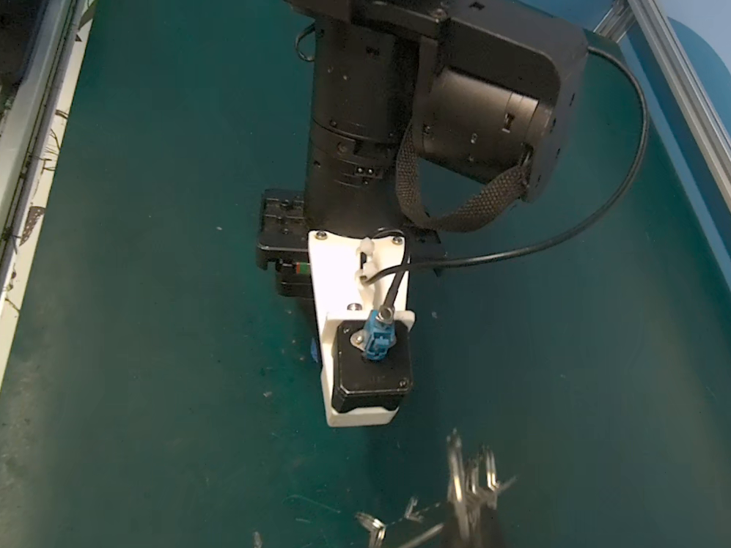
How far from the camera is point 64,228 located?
0.345 metres

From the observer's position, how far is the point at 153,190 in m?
0.375

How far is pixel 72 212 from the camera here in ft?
1.153

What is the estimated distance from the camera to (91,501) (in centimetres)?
28.6

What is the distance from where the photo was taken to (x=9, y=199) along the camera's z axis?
0.343 meters

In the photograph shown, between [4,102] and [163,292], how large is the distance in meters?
0.162

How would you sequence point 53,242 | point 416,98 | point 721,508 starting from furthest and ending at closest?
point 721,508 > point 53,242 > point 416,98

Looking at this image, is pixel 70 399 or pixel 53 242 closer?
pixel 70 399

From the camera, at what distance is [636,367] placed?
453 mm

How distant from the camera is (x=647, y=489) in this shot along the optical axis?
0.392 meters

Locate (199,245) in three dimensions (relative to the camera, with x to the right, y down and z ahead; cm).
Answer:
(-10.9, -1.9, 36.6)

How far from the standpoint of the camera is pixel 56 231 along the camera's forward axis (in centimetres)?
34.2

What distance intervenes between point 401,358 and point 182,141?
0.833 feet

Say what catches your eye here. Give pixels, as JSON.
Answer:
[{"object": "keyring", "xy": [374, 532]}]

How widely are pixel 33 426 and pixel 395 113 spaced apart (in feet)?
0.785

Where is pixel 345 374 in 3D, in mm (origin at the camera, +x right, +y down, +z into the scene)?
(-7, 43, 235)

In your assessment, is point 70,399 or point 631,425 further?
point 631,425

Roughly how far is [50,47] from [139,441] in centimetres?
27.6
